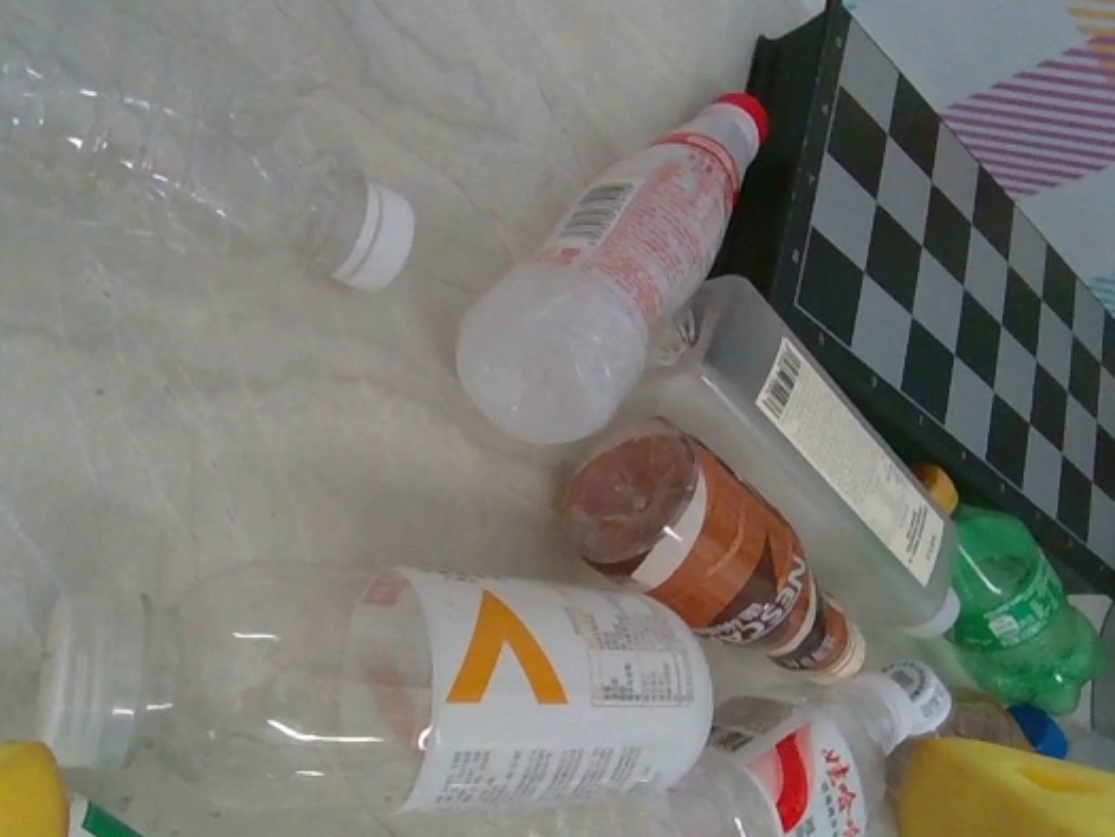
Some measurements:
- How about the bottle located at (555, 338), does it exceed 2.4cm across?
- yes
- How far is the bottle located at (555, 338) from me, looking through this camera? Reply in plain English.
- Estimated at 24.6cm.
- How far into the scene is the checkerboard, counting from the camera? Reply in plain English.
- That's 38.8cm.
